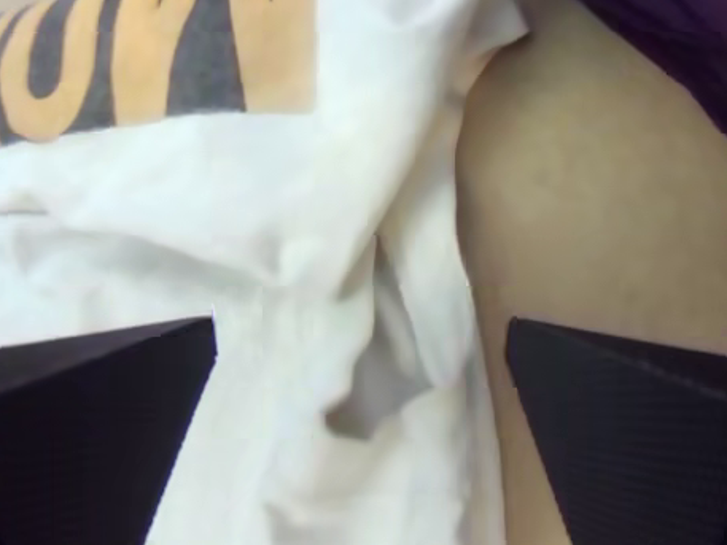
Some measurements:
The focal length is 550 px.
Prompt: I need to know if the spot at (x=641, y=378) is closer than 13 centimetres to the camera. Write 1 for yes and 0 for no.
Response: 1

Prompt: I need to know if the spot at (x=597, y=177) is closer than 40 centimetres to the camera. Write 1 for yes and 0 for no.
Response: 1

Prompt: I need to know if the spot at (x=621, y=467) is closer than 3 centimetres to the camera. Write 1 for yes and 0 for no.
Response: 0

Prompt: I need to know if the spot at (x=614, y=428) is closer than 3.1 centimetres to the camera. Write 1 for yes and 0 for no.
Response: 0

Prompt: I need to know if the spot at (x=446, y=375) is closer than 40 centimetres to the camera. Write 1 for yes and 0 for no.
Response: 1

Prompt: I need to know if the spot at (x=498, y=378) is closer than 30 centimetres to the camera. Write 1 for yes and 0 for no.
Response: 1

